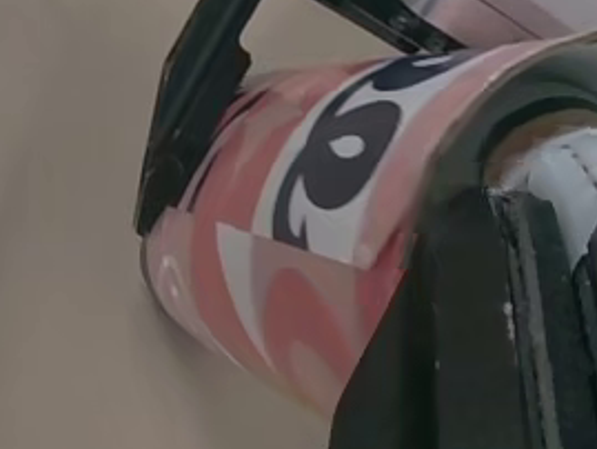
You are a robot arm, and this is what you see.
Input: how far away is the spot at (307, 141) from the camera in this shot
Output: About 13.6 cm.
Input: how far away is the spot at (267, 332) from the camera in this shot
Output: About 14.3 cm.
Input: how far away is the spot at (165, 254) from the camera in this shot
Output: About 20.0 cm.
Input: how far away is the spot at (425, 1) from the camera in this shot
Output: About 14.7 cm.
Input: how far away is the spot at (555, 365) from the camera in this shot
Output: About 6.5 cm.
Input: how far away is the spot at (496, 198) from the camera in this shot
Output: About 8.6 cm.
